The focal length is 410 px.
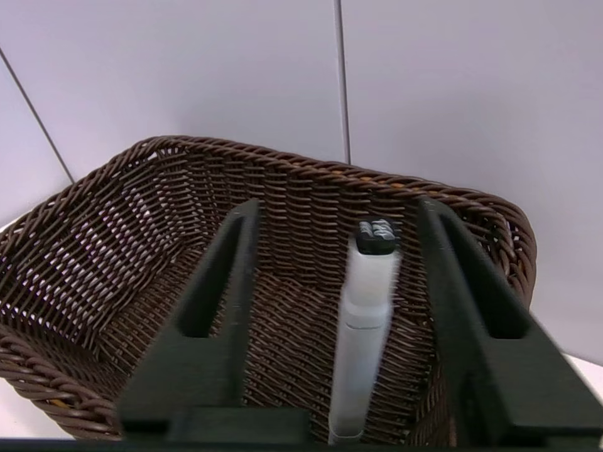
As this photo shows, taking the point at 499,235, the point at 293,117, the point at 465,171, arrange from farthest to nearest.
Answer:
the point at 293,117
the point at 465,171
the point at 499,235

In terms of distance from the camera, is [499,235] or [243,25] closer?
[499,235]

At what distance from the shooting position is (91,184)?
31.0cm

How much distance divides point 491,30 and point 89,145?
42.2 centimetres

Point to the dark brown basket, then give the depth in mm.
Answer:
[84, 251], 309 mm

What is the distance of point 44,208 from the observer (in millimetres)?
289

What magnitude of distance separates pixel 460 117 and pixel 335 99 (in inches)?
3.03

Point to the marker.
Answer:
[363, 313]

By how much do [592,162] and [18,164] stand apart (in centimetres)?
54.5

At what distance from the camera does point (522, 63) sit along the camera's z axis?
19.4 cm

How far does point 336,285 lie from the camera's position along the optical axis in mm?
317

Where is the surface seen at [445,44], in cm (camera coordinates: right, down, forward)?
(7.2, -9.2, 20.7)

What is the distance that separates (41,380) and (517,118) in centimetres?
26.4

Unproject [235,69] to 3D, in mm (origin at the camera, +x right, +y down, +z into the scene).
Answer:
(-47, -110, 288)

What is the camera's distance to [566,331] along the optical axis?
0.871 ft

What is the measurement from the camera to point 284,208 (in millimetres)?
309

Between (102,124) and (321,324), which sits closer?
(321,324)

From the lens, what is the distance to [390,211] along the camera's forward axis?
0.849 feet

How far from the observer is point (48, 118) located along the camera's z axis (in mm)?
468
